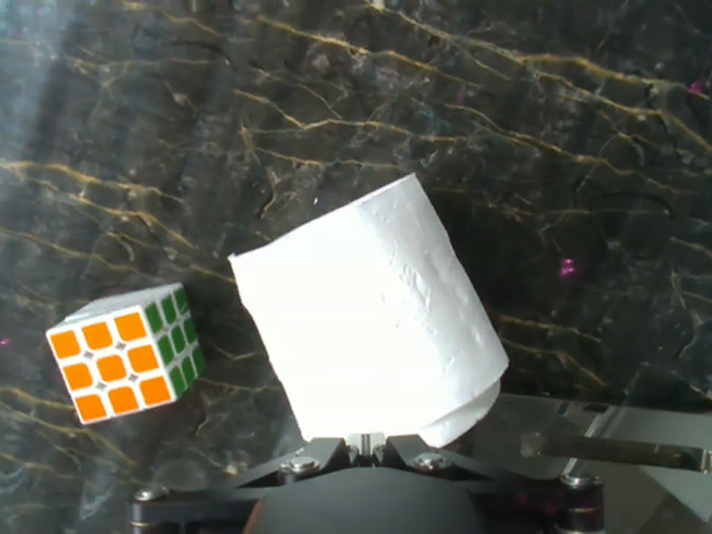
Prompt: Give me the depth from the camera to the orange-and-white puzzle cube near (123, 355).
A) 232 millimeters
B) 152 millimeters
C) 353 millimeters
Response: C

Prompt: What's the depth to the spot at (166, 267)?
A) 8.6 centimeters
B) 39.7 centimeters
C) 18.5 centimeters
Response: B

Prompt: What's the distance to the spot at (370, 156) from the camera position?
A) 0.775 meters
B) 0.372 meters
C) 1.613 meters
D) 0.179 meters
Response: B

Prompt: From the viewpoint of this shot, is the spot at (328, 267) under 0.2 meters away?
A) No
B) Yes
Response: A

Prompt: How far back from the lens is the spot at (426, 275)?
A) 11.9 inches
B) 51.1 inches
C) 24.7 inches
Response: A

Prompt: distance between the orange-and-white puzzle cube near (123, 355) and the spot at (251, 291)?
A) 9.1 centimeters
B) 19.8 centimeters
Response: A

